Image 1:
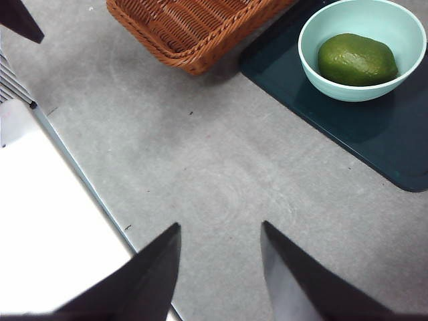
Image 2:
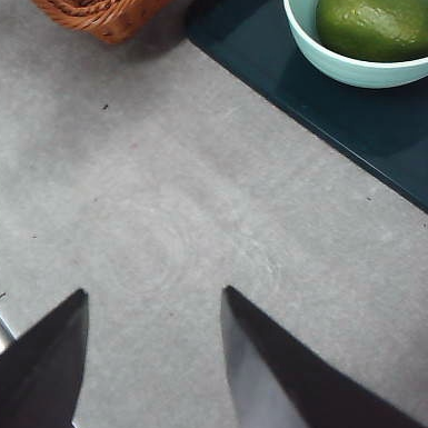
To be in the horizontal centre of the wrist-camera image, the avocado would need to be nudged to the left.
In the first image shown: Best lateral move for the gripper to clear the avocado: left.
